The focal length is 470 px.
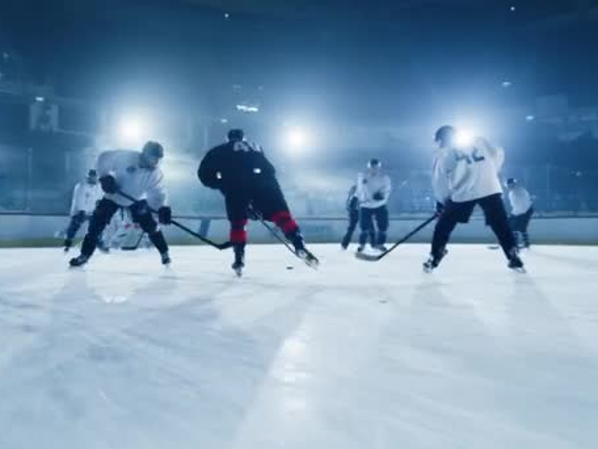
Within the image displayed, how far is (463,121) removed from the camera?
22.8 metres

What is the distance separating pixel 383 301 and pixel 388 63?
1883 cm

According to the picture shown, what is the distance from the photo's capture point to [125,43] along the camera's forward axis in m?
17.3

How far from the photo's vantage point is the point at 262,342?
6.35ft

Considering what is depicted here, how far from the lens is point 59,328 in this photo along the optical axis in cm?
216

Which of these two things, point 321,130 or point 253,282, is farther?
point 321,130

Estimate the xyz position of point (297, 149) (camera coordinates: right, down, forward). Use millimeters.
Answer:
(-117, -3762, 23258)

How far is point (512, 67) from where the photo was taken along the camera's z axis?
20125mm

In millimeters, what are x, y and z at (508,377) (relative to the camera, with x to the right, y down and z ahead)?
(643, 471, 1457)

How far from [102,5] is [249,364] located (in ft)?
58.0

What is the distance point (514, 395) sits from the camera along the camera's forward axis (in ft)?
4.23

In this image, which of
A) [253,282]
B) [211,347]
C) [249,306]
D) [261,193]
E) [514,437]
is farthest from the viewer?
[261,193]

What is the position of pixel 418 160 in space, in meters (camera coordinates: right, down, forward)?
(6.29, -3.35, 24.73)

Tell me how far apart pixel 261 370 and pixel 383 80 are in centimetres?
2112

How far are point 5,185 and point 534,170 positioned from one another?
17891 millimetres

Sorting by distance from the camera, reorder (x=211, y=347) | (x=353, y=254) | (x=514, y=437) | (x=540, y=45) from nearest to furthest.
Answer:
1. (x=514, y=437)
2. (x=211, y=347)
3. (x=353, y=254)
4. (x=540, y=45)

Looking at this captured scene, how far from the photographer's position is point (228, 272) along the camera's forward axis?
5115 millimetres

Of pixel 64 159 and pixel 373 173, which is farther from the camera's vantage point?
pixel 64 159

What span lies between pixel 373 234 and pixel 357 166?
53.8 ft

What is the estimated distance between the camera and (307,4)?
659 inches

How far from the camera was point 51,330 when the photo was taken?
2131mm

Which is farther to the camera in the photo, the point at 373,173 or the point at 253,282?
the point at 373,173

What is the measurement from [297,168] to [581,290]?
20.6 meters
